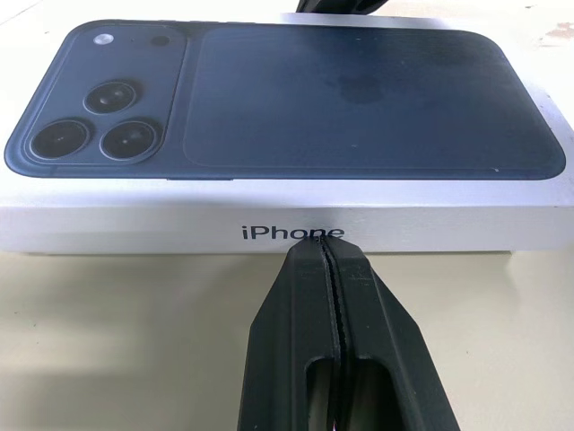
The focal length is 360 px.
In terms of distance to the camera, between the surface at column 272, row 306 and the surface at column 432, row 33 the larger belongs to the surface at column 432, row 33.
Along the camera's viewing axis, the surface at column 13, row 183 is 8.9 centimeters out.
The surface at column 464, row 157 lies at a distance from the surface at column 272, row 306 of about 6.8 centimeters.
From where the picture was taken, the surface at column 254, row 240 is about 10.0 centimeters away.
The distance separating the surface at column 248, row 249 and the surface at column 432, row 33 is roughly 10.5 centimeters.
